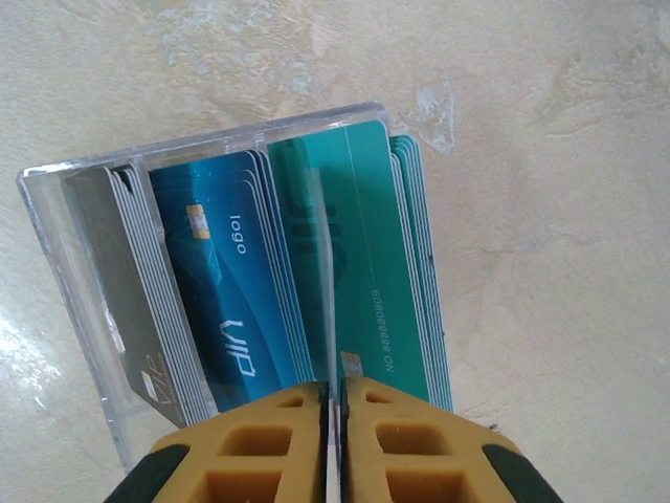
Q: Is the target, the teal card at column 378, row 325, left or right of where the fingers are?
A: right
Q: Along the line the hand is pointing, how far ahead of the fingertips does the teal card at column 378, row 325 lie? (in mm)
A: about 29 millimetres
